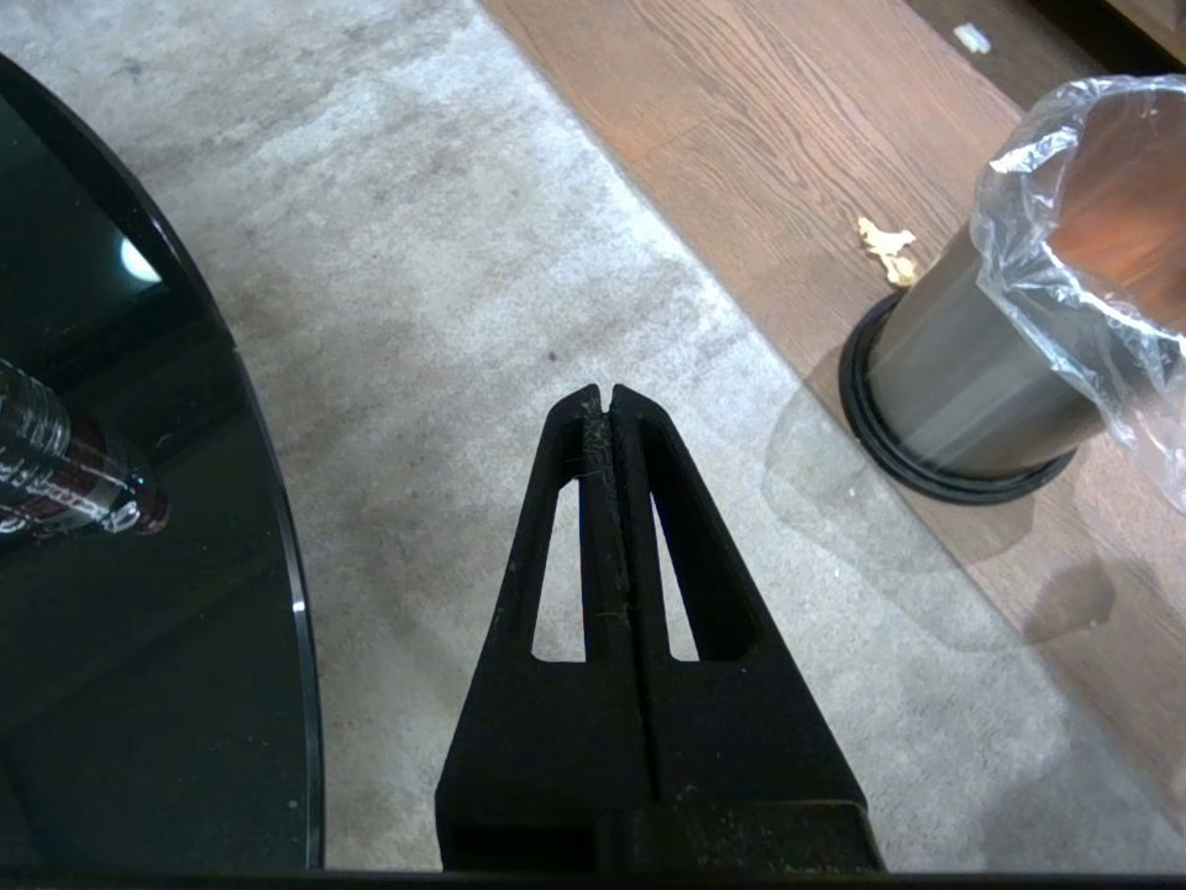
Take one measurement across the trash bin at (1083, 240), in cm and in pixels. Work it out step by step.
Physical span ≈ 27.1 cm
Endpoints: (1083, 80), (1083, 440)
Apparent span = 440 − 80 = 360 px
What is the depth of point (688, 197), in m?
0.881
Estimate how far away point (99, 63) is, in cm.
94.7
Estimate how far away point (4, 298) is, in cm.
33.9
